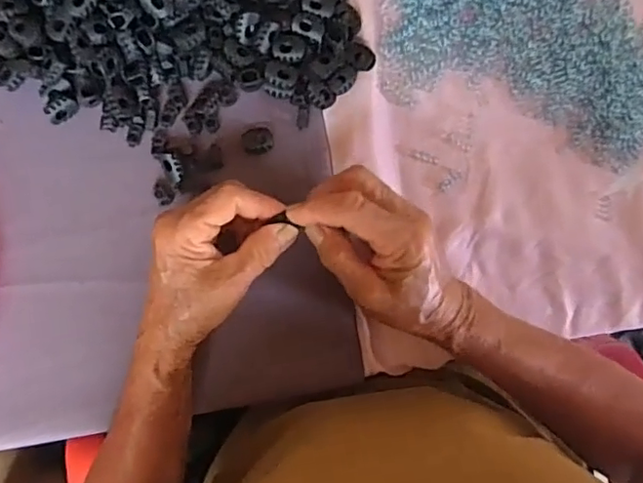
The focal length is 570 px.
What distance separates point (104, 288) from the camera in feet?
1.293

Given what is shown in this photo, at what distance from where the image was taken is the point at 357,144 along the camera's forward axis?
398mm

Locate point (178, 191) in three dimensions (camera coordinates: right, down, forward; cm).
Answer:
(-9.8, -3.4, 39.2)

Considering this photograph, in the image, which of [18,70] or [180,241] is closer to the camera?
[180,241]

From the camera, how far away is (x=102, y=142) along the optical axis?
385mm

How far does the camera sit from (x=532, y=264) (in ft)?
1.361

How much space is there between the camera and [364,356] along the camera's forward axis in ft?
1.334

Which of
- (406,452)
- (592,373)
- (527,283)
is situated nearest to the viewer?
(406,452)

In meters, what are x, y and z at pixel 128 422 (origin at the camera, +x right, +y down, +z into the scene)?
(-0.120, 0.112, 0.359)

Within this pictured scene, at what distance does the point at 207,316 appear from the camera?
1.110 ft

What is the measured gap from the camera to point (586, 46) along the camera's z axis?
15.53 inches

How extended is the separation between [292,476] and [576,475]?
151 millimetres

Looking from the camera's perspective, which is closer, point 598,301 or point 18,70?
point 18,70

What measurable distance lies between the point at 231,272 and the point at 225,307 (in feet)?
0.074

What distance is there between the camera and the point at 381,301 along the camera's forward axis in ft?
1.118

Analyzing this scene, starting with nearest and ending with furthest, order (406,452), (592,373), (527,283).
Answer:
(406,452)
(592,373)
(527,283)

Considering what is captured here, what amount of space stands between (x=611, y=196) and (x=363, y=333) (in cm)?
20.6

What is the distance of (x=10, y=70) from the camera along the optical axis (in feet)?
1.243

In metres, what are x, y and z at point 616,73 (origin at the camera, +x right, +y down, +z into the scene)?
(0.204, -0.116, 0.395)

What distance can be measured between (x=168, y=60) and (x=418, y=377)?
0.283 m

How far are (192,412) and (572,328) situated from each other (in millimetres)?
280

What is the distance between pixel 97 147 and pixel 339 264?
0.600 ft
